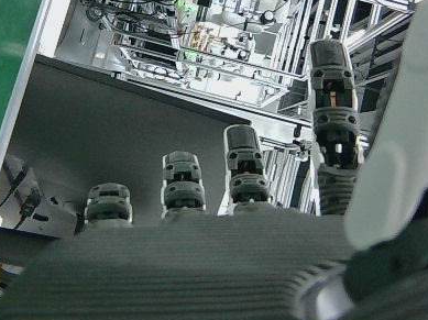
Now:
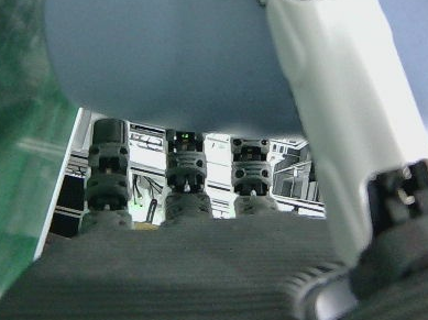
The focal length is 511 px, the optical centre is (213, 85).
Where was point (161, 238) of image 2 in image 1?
on the gripper
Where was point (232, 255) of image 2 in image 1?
on the gripper
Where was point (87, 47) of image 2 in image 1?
out of view
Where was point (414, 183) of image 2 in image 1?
on the gripper
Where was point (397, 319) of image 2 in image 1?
on the gripper
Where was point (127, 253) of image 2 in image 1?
on the gripper
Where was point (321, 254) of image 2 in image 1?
on the gripper
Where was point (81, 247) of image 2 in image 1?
on the gripper
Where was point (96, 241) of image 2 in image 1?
on the gripper
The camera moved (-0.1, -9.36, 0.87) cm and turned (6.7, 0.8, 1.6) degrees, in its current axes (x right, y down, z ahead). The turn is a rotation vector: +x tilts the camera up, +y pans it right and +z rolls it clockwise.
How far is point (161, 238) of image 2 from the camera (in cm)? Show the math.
In image 1: it moves with the camera, so can't triangulate
Depth by eye ≈ 9.2 cm
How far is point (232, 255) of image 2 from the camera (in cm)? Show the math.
In image 1: it moves with the camera, so can't triangulate
Depth by eye ≈ 8.5 cm
